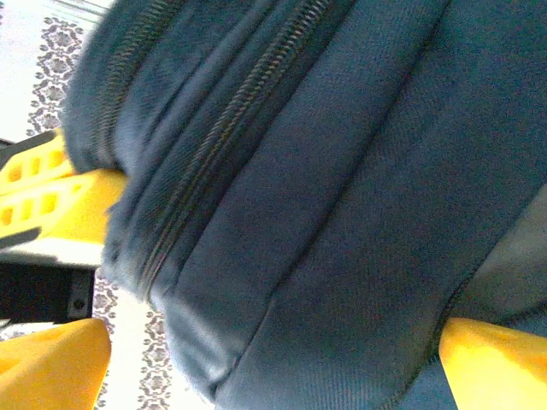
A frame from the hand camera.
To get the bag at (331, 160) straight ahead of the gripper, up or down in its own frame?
up
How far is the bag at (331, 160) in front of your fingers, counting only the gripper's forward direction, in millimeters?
17 mm
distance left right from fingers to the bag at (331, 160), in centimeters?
1.5 cm to the right
